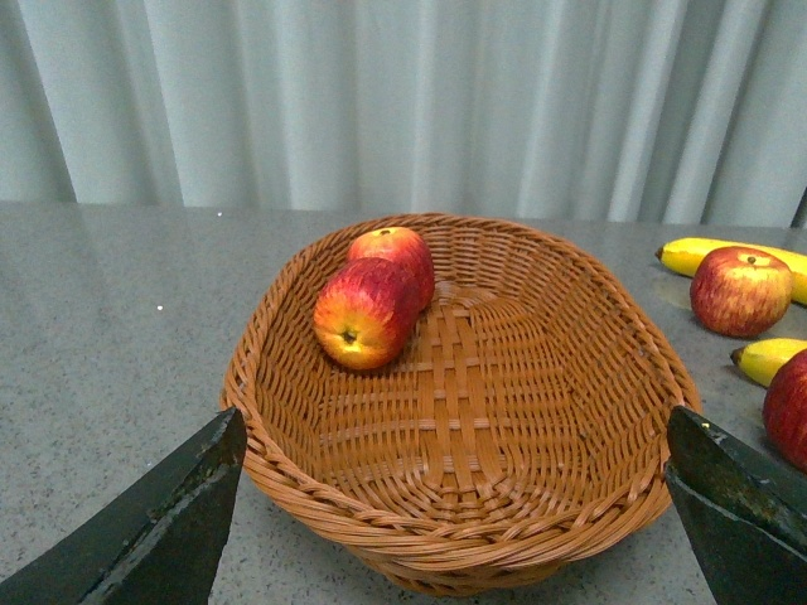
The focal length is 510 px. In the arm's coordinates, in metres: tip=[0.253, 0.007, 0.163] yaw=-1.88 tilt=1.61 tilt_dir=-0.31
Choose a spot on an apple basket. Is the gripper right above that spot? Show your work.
Apple basket: pixel (474, 465)
Going straight down, the gripper lands: below the image
Gap right in the image ≈ 0.033 m
Gap up in the image ≈ 0.121 m
Image right, in the arm's axes = (cos(yaw), sin(yaw)) = (cos(-1.88), sin(-1.88)) = (-0.304, -0.953)
Image up, in the arm's axes = (-sin(yaw), cos(yaw)) = (0.953, -0.304)
Move = gap right × image right + gap up × image up = 0.033 × (-0.304, -0.953) + 0.121 × (0.953, -0.304) = (0.105, -0.068) m
Goal = tip + move = (0.253, 0.007) + (0.105, -0.068) = (0.358, -0.061) m
Length of the move = √(0.105² + (-0.068)²) = 0.125 m
Lined up (within 0.02 m)? 0.125 ≥ 0.02, so no
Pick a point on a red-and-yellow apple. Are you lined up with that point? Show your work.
Red-and-yellow apple: pixel (399, 245)
Going straight down, the gripper lands: below the image
Gap right in the image ≈ -0.009 m
Gap up in the image ≈ 0.266 m
Image right, in the arm's axes = (cos(yaw), sin(yaw)) = (cos(-1.88), sin(-1.88)) = (-0.304, -0.953)
Image up, in the arm's axes = (-sin(yaw), cos(yaw)) = (0.953, -0.304)
Move = gap right × image right + gap up × image up = -0.009 × (-0.304, -0.953) + 0.266 × (0.953, -0.304) = (0.256, -0.072) m
Goal = tip + move = (0.253, 0.007) + (0.256, -0.072) = (0.509, -0.065) m
Length of the move = √(0.256² + (-0.072)²) = 0.266 m
Lined up (within 0.02 m)? 0.266 ≥ 0.02, so no
